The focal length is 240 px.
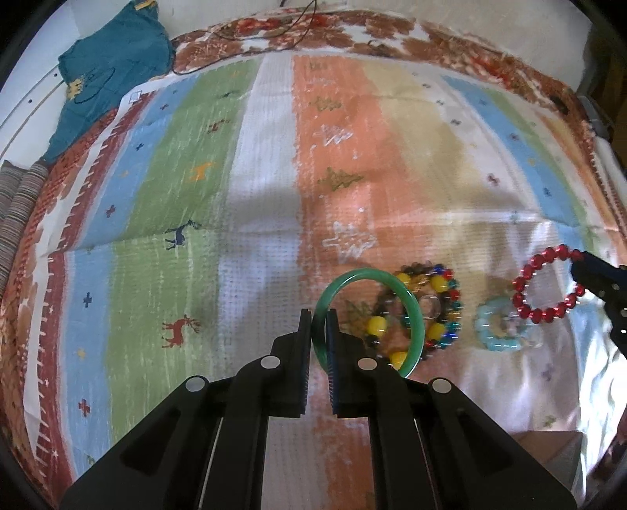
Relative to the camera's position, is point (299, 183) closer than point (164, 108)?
Yes

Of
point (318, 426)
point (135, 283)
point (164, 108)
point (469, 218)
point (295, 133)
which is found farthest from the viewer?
point (164, 108)

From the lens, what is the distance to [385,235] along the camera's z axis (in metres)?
0.20

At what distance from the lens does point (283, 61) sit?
328 mm

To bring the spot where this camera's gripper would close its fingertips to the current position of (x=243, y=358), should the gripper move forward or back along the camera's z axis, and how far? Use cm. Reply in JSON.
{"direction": "forward", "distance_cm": 2.0}

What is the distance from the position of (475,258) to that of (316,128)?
21.6cm

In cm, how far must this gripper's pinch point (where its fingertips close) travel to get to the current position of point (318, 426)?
7.5

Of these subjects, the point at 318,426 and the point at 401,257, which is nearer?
the point at 318,426

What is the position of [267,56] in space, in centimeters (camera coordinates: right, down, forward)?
(-9.9, -40.1, 34.4)

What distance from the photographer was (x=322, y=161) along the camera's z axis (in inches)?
8.84

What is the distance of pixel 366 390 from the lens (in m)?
0.07

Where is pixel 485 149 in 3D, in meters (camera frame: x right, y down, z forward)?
(0.229, -0.149, 0.245)

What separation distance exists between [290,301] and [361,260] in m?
0.06

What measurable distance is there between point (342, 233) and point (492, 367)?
175 mm

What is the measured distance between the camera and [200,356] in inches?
5.85

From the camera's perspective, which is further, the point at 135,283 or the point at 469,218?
the point at 469,218

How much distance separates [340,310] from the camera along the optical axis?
0.556 ft

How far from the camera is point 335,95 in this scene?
0.28 m

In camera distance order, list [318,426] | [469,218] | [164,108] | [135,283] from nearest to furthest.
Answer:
[318,426], [135,283], [469,218], [164,108]

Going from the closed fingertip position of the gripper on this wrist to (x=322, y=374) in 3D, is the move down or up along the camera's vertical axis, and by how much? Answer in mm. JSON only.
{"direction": "down", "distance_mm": 42}

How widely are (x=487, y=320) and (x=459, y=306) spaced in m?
0.03

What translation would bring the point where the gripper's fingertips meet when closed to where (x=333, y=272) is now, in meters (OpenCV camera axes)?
(0.012, -0.025, 0.051)

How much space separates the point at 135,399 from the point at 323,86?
0.43m

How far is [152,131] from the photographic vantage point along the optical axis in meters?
0.26

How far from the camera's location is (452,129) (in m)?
0.26

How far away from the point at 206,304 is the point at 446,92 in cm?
48.8

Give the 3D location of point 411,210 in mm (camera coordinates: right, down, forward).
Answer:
(85, -44, 203)
